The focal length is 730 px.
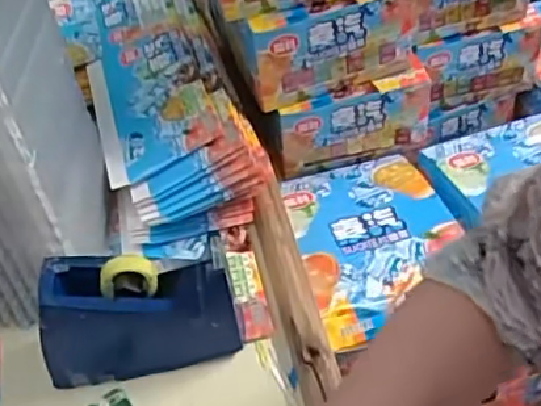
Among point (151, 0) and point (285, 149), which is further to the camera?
point (151, 0)

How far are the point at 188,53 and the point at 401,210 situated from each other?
25.1 centimetres

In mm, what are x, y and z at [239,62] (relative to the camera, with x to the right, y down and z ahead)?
(-30, -135, 695)

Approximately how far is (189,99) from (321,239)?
0.561 ft

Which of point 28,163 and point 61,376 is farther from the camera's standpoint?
point 61,376

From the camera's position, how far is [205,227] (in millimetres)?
625

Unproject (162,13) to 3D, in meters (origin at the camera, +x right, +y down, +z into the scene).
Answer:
(-0.115, -0.200, 0.767)

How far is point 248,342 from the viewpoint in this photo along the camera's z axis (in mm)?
546

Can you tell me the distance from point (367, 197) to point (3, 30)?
339 millimetres

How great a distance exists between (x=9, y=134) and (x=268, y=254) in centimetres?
23.7

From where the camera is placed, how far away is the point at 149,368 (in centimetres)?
53.4

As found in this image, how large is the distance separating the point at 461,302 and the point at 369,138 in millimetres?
344

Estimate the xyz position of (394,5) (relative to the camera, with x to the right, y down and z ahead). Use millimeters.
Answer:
(111, -175, 638)

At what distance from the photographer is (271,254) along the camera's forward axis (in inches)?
23.71

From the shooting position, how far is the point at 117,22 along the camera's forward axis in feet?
2.587

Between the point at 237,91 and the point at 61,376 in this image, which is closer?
the point at 61,376

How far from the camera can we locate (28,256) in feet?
1.710

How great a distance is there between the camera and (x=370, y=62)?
670 mm

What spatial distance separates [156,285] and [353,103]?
0.902 feet

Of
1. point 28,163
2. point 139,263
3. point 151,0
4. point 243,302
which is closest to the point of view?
point 28,163

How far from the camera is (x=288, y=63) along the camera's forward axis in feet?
2.104

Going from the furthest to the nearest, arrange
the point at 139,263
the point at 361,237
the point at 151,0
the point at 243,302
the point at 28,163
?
the point at 151,0
the point at 361,237
the point at 243,302
the point at 139,263
the point at 28,163

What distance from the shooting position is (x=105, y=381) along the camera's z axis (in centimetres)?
53.1
